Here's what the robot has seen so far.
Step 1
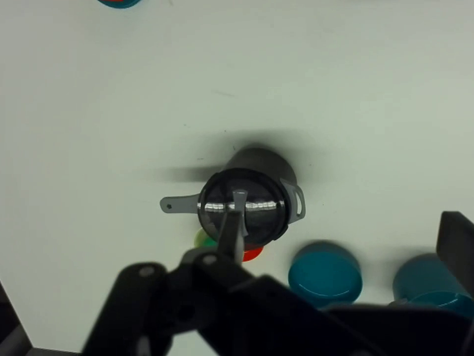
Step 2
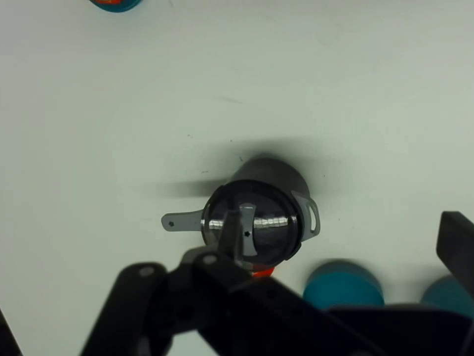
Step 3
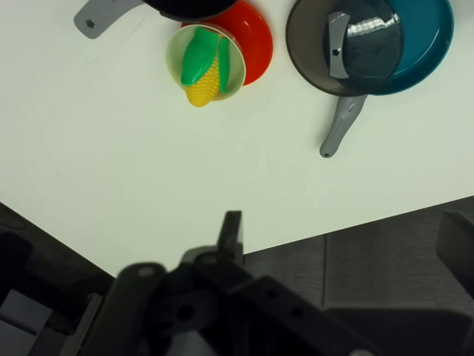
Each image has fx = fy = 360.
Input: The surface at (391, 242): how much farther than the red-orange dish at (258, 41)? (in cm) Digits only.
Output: 46.7
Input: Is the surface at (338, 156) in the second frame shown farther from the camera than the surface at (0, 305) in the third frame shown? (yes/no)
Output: No.
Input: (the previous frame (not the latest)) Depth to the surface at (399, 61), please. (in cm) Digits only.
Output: 38.7
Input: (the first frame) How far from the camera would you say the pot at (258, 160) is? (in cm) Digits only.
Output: 46.7
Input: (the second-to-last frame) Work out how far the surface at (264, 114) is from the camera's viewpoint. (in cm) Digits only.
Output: 45.4
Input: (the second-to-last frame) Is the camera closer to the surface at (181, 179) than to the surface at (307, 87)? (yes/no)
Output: No.
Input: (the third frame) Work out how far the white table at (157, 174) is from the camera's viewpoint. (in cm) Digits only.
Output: 53.8
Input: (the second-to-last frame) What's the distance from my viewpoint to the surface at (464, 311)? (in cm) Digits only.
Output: 40.2
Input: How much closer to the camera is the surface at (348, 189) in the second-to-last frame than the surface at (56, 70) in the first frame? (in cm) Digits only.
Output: 8.3
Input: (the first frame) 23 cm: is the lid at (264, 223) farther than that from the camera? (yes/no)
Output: Yes.
